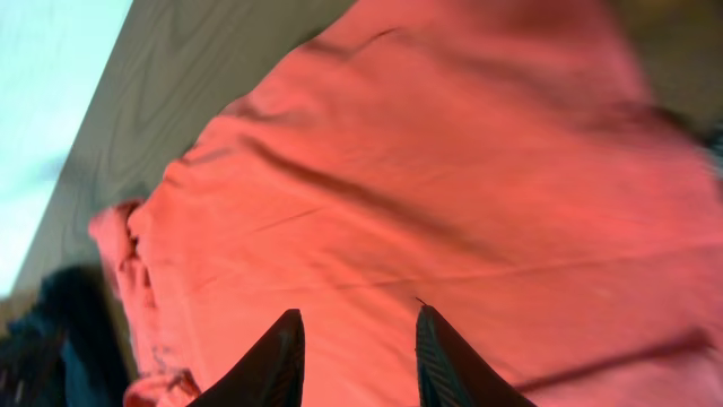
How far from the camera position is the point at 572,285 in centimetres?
19.8

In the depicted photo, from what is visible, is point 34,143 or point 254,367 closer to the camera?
point 254,367

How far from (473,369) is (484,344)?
0.189 m

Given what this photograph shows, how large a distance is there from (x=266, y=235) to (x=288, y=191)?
54mm

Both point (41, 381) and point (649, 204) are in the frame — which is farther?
point (41, 381)

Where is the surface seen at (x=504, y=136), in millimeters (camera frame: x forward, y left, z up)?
(207, -83, 37)

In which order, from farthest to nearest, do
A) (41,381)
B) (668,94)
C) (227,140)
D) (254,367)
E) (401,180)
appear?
(41,381) > (227,140) > (401,180) > (668,94) > (254,367)

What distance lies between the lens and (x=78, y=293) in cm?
57.4

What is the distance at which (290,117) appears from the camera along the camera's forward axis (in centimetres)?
29.9

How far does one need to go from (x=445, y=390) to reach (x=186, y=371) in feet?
1.616

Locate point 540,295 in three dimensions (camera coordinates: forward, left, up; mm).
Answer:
(208, -104, -53)

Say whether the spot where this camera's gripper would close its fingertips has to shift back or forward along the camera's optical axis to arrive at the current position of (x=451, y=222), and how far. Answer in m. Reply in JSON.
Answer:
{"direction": "forward", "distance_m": 0.138}

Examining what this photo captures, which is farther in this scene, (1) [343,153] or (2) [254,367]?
(1) [343,153]

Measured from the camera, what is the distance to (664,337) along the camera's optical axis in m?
0.178

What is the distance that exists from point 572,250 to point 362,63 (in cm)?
17.5

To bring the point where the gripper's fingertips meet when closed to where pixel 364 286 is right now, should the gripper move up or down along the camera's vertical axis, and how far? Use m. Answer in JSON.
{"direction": "down", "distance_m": 0.030}

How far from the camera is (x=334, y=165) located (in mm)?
279

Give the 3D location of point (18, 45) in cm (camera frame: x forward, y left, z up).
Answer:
(40.2, 37.5, 17.2)

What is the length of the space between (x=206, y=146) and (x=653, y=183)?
0.357 metres

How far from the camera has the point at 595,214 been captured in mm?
187

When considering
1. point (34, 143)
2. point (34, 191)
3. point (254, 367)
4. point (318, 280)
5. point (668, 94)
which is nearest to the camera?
point (254, 367)

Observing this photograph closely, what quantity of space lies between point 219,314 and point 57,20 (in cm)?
36.7

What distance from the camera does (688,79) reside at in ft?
0.525

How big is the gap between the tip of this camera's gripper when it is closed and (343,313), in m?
0.207

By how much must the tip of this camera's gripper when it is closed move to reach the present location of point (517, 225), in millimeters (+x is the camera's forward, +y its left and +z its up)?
(115, -92, 21)

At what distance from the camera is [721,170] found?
158 millimetres

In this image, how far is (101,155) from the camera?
516 millimetres
